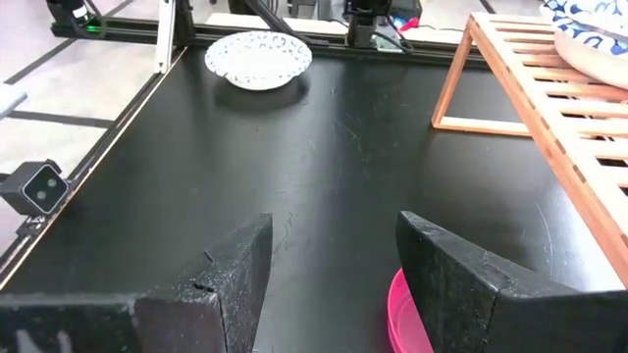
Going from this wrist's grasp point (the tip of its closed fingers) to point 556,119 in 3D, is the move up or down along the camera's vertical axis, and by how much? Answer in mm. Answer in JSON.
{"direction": "up", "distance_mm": 64}

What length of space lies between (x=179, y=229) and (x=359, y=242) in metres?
0.200

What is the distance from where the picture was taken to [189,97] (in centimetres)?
53.6

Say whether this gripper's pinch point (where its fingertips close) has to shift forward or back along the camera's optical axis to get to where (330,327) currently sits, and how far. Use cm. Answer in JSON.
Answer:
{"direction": "forward", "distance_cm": 17.8}

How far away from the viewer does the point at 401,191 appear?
409 millimetres

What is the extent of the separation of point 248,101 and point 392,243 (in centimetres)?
33.0

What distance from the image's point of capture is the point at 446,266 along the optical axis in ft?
0.249

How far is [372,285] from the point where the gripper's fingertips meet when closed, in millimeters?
234

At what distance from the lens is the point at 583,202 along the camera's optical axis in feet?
0.650

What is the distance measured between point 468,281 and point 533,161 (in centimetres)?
49.2

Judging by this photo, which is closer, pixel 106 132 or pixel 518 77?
pixel 518 77

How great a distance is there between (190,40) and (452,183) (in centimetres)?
57.5

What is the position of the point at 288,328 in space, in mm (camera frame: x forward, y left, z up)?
(284, 20, -134)

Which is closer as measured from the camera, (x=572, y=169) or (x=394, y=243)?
(x=572, y=169)

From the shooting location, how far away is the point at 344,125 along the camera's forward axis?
49.8 centimetres

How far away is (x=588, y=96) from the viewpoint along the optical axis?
27.1cm

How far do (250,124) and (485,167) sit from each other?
34.6 centimetres

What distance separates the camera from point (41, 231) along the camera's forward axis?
0.344 meters

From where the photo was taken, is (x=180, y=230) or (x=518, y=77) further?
(x=180, y=230)

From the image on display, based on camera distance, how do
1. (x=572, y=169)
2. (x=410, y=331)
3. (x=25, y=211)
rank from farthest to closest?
(x=25, y=211), (x=410, y=331), (x=572, y=169)

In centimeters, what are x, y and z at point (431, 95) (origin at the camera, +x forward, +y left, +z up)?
(56.7, -21.2, 14.7)

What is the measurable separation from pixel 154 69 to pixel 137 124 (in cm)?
17.4

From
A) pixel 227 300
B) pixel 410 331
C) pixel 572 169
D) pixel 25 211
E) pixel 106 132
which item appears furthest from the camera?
pixel 106 132

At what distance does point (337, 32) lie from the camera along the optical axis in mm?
704

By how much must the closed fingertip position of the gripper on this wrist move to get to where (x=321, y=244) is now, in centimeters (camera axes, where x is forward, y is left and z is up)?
(24.2, 0.0, -5.4)

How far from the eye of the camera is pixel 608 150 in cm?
21.7

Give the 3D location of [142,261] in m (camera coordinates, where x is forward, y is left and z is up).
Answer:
(0.327, 0.173, -0.085)
